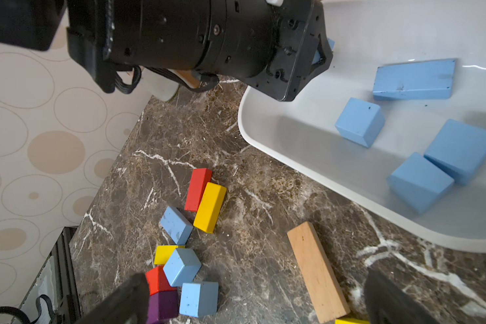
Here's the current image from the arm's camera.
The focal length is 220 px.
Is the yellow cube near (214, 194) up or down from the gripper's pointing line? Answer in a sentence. To aim directly at the yellow cube near (214, 194), the end effector must shift, in its own frame, down.
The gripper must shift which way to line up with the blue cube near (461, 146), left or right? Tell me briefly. My answer: right.
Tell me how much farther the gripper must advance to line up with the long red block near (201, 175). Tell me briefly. 221 mm or so.
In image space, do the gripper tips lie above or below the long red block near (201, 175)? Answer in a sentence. In the image, the gripper tips are below the long red block near (201, 175).
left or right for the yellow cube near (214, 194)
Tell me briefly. Going by the photo, left.
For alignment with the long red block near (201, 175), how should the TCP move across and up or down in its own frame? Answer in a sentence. It's 83 mm to the left and 80 mm down.
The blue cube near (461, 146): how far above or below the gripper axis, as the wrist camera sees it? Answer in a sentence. I'd say 26 mm up.
